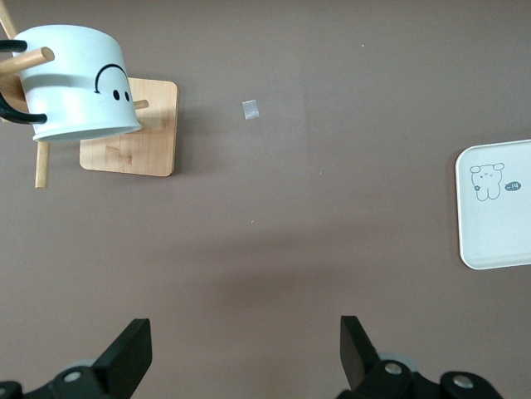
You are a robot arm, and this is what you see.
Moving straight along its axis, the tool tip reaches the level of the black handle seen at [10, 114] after 9.4 centimeters.
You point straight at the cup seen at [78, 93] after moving 15.1 centimeters left and 14.5 centimeters up.
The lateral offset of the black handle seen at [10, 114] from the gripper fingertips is 19.0 centimeters left.
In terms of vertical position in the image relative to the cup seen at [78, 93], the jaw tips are further down.
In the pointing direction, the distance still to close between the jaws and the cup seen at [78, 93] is 12.0 centimeters.
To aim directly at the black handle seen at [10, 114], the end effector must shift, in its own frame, up.
